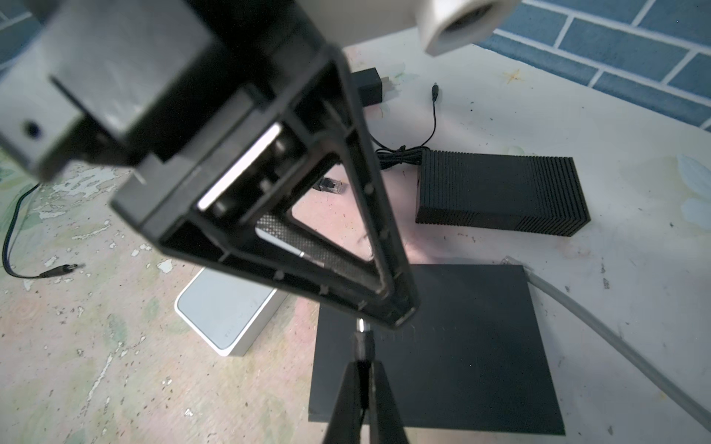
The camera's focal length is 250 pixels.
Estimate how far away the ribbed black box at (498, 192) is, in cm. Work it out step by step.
Physical size ≈ 14.3 cm
Edges: (417, 189), (584, 197)
Size in pixels = √((584 − 417)² + (197 − 189)²) = 167 px
Distance from the camera = focal length × physical size ÷ size in pixels = 250 × 14.3 ÷ 167 = 21.4 cm
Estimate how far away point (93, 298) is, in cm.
24.1
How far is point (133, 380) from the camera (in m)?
0.206
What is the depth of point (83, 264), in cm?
25.8
